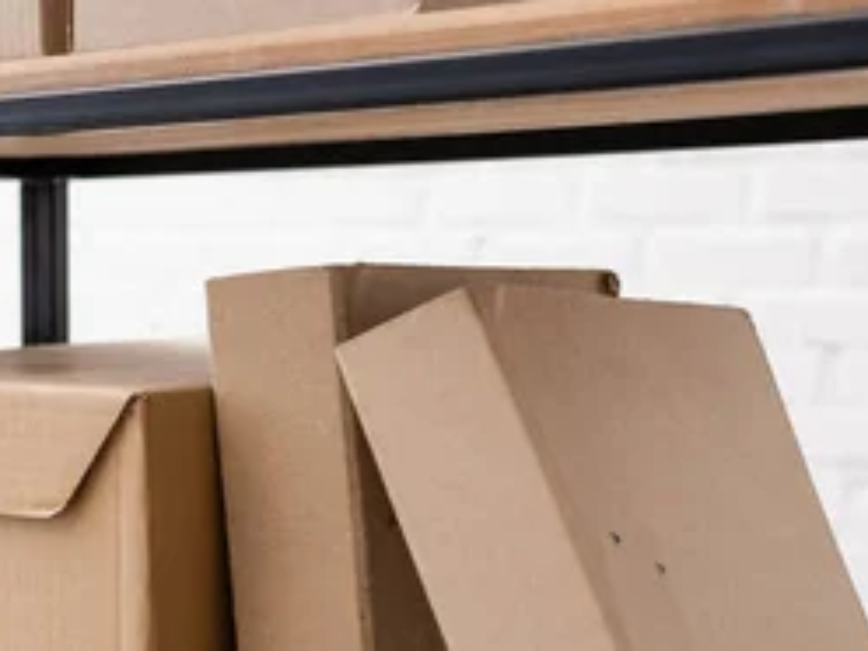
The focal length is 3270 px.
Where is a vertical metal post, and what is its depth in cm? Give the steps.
Position in the image: (43, 264)
Endpoints: (43, 180), (43, 341)
Size in pixels = 341 - 180 = 161 px
Real size ≈ 13.1 cm
Distance from the camera = focal length × real size / size in pixels = 3270 × 13.1 / 161 = 266.1 cm
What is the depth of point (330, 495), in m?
1.872
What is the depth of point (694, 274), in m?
2.793
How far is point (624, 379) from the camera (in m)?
1.881
